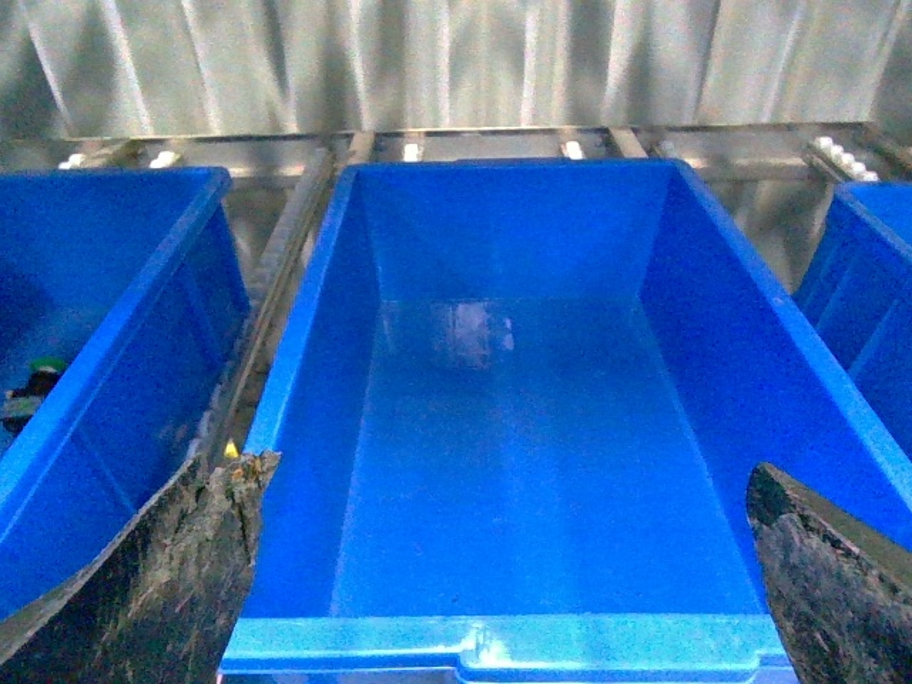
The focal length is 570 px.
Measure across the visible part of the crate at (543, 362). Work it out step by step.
True span ≈ 35.9 cm
Edges: (255, 419), (879, 422)
Span in the image = sqrt((879 - 255)^2 + (422 - 419)^2) = 624 px
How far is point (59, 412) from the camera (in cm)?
33.2
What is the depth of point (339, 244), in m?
0.556
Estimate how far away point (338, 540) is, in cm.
45.6
